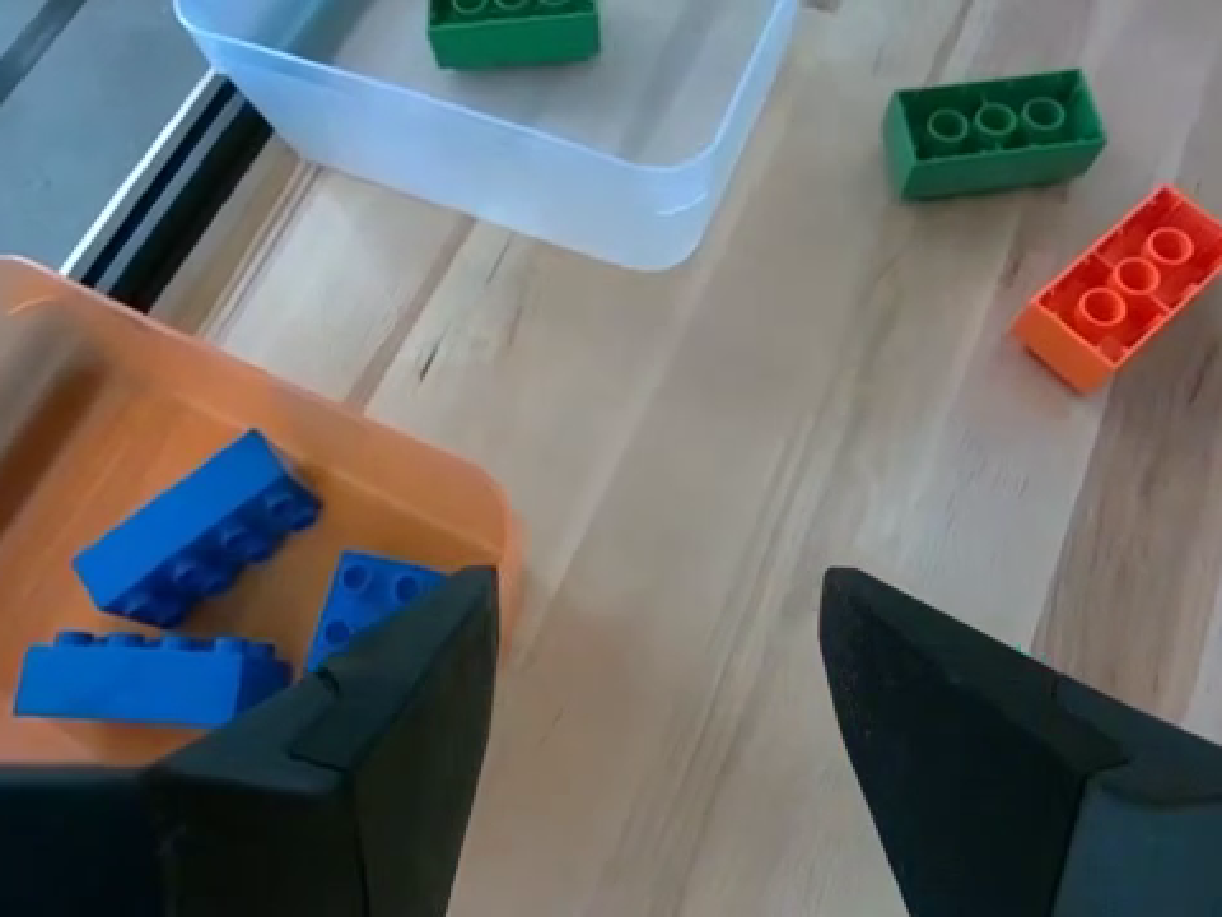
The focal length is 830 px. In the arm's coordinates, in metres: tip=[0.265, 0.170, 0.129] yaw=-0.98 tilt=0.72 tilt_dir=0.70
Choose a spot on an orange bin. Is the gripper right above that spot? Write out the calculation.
Orange bin: at (82, 459)
Spot straight below the gripper: (683, 705)
Offset right in the picture: about -0.201 m
Offset up in the picture: about 0.082 m
Picture right, in the arm's axes = (cos(yaw), sin(yaw)) = (cos(-0.98), sin(-0.98)) = (0.557, -0.830)
Picture up, in the arm's axes = (-sin(yaw), cos(yaw)) = (0.830, 0.557)
Move = offset right * picture right + offset up * picture up = -0.201 * (0.557, -0.830) + 0.082 * (0.830, 0.557) = (-0.044, 0.213) m
Target = tip + move = (0.265, 0.170) + (-0.044, 0.213) = (0.221, 0.383) m
Distance to move = sqrt((-0.044)^2 + 0.213^2) = 0.217 m
Lined up (within 0.02 m)? 0.217 >= 0.02, so no
